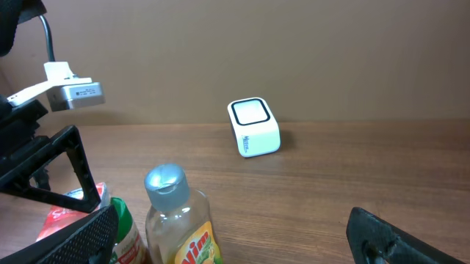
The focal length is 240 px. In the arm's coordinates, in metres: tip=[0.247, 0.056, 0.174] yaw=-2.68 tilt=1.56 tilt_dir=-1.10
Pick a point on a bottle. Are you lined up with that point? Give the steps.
Bottle: pixel (180, 219)
Where the gripper would land if it went straight down: below the image
Error right in the image ≈ -0.050 m
Error up in the image ≈ 0.066 m
Image right, in the arm's axes = (cos(yaw), sin(yaw)) = (cos(-2.68), sin(-2.68)) = (-0.895, -0.445)
Image up, in the arm's axes = (-sin(yaw), cos(yaw)) = (0.445, -0.895)
Move = error right × image right + error up × image up = -0.050 × (-0.895, -0.445) + 0.066 × (0.445, -0.895) = (0.074, -0.037) m
Goal = tip + move = (0.247, 0.056) + (0.074, -0.037) = (0.321, 0.019) m
Length of the move = √(0.074² + (-0.037)²) = 0.083 m
Lined up (within 0.02 m)? 0.083 ≥ 0.02, so no
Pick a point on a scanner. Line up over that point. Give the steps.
Scanner: pixel (254, 126)
Where the gripper would land if it went straight down: below the image
Error right in the image ≈ 0.024 m
Error up in the image ≈ 0.376 m
Image right, in the arm's axes = (cos(yaw), sin(yaw)) = (cos(-2.68), sin(-2.68)) = (-0.895, -0.445)
Image up, in the arm's axes = (-sin(yaw), cos(yaw)) = (0.445, -0.895)
Move = error right × image right + error up × image up = 0.024 × (-0.895, -0.445) + 0.376 × (0.445, -0.895) = (0.146, -0.347) m
Goal = tip + move = (0.247, 0.056) + (0.146, -0.347) = (0.393, -0.291) m
Length of the move = √(0.146² + (-0.347)²) = 0.376 m
Lined up to begin with (within 0.02 m)? 0.376 ≥ 0.02, so no
